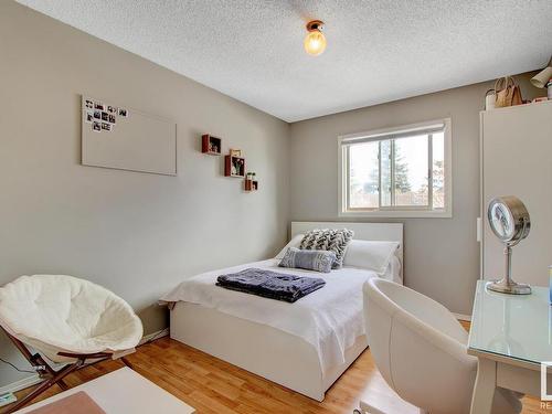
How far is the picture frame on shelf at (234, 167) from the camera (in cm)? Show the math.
Edges: (234, 156), (234, 177)
Actual size ≈ 24.3 cm
Size in the image = 177 - 156 = 21 px
Focal length ≈ 290 px
Depth = focal length × actual size / size in the image = 290 × 24.3 / 21 = 335.6 cm
